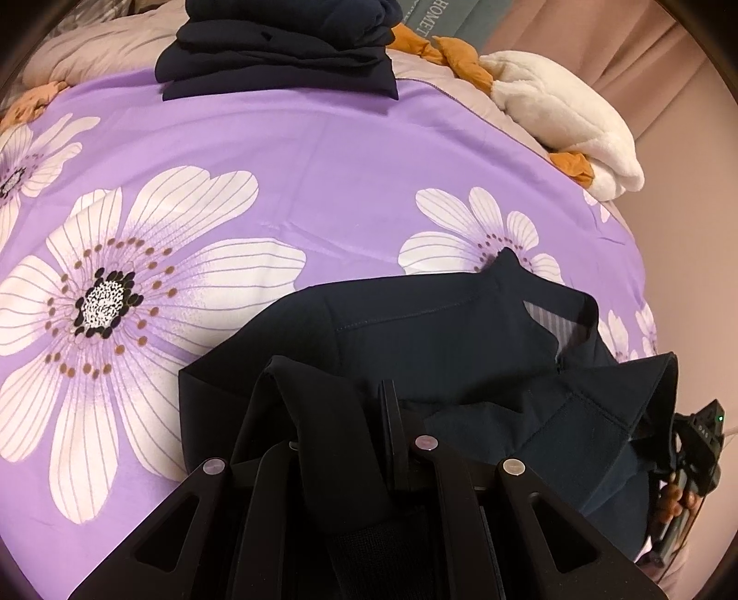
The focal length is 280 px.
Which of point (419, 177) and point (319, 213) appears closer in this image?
point (319, 213)

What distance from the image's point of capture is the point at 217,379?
117 mm

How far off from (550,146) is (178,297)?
0.69 m

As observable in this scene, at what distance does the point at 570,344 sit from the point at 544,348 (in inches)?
2.88

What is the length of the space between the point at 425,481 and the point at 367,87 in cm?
36.9

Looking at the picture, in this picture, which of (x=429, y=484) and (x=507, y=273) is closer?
(x=429, y=484)

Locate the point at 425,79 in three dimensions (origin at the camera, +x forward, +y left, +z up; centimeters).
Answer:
(28.7, -7.9, 33.0)

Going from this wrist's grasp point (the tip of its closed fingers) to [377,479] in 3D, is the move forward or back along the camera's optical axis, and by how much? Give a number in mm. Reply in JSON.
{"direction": "back", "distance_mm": 60}

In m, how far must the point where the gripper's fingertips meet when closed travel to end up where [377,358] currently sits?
0.02

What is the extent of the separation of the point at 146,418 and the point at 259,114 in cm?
28.4

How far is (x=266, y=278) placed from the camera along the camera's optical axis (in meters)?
0.16

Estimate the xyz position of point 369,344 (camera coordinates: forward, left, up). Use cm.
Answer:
(14.3, 0.0, -1.4)

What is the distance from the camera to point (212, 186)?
172mm

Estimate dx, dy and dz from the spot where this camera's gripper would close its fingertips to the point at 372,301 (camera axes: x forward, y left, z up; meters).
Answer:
(0.028, -0.002, 0.044)

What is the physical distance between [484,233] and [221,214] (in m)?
0.24

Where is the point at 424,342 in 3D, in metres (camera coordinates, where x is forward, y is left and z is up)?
(0.161, -0.032, -0.014)

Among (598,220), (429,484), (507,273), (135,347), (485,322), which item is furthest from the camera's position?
(598,220)

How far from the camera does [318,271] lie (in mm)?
176

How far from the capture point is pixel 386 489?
0.224 feet

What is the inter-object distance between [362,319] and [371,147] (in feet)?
0.70

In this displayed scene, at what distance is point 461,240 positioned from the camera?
0.810 feet

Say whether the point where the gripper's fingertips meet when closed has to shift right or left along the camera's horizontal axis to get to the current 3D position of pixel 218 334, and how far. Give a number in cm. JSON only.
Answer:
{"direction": "left", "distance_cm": 7.9}

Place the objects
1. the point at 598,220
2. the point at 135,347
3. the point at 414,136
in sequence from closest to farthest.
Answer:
the point at 135,347
the point at 414,136
the point at 598,220

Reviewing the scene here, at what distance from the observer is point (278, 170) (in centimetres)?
20.1

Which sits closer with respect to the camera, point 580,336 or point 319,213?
point 319,213

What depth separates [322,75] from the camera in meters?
0.23

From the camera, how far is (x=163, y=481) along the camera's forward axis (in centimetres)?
9.3
